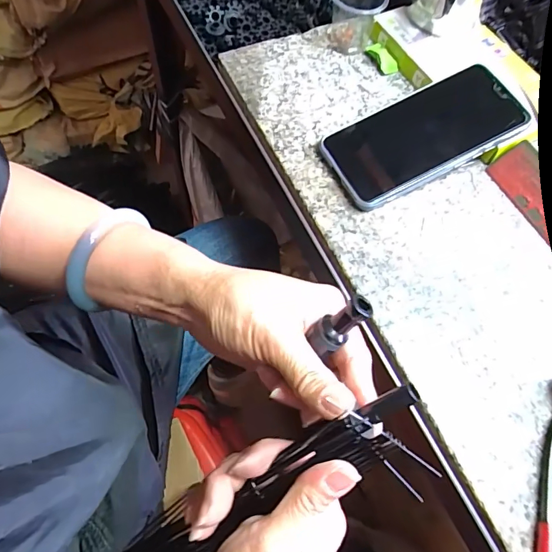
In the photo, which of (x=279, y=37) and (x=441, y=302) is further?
(x=279, y=37)

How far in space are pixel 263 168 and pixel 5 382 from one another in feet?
2.307

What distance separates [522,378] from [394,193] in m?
0.157

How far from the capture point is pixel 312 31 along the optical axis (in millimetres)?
421

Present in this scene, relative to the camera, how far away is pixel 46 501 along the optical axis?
18.2cm

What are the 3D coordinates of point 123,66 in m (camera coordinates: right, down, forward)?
(-0.402, -0.550, 1.144)

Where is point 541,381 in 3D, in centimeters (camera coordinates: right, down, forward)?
(17.8, 7.1, 29.2)

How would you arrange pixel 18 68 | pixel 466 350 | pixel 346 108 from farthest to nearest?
pixel 18 68
pixel 346 108
pixel 466 350

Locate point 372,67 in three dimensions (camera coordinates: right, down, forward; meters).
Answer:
(0.090, -0.194, 0.405)

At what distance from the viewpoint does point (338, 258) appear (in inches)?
12.69

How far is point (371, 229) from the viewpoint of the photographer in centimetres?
33.3

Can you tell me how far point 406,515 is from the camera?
84.6cm

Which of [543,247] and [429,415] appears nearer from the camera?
[429,415]

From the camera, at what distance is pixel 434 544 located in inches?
32.60

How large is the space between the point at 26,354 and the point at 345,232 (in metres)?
0.223

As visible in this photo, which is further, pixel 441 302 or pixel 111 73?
pixel 111 73

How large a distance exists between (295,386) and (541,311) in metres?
0.206

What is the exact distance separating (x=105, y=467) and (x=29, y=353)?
75 mm

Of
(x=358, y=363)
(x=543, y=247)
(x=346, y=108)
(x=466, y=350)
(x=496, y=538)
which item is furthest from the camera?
(x=346, y=108)

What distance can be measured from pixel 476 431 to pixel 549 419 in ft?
0.168

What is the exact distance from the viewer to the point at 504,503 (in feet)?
0.849

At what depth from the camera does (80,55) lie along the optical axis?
1038 millimetres

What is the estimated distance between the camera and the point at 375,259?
1.054 ft
